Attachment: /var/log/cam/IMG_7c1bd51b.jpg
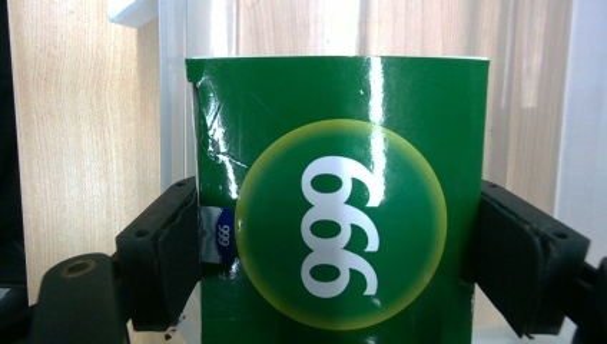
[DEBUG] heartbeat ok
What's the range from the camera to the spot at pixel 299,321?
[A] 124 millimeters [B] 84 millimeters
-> B
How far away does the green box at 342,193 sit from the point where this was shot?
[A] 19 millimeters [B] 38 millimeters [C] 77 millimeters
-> C
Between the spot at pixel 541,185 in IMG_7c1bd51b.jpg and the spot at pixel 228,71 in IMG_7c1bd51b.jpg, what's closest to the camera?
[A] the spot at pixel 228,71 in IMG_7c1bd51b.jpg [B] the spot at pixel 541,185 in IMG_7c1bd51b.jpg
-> A
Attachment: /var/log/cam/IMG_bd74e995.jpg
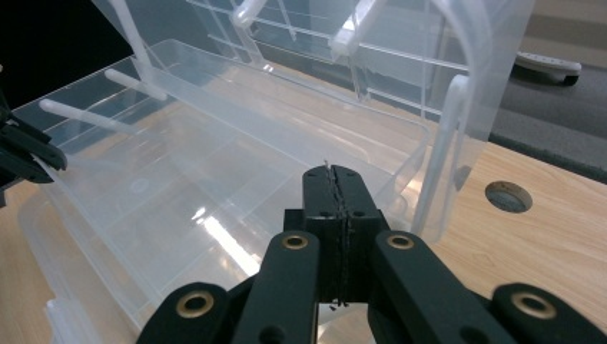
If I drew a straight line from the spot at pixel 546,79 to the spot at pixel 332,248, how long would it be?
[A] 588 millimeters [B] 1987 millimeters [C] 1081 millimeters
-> B
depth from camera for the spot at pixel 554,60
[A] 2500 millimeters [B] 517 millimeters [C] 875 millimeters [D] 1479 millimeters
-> D
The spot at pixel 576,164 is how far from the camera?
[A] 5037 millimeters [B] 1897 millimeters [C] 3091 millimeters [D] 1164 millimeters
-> D
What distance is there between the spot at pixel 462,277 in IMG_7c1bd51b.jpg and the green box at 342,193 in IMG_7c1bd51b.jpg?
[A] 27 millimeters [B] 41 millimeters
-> B
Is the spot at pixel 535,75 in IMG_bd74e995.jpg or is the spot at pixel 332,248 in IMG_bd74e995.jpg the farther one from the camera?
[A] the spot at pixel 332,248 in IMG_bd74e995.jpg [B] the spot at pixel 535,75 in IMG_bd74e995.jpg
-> B
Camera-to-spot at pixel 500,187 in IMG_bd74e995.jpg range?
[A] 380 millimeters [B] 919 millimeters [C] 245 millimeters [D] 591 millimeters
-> A
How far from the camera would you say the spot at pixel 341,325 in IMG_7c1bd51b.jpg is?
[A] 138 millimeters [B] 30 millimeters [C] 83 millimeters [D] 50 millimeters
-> C
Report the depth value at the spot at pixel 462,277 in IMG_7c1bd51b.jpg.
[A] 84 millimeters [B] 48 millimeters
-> A
